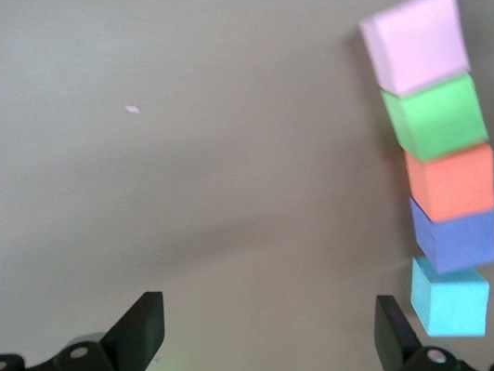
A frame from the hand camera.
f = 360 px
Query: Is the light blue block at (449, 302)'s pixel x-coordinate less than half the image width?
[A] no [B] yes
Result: A
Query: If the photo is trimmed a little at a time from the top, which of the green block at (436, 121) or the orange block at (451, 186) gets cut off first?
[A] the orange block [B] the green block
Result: B
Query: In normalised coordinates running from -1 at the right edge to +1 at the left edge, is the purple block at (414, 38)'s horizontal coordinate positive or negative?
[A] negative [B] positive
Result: A
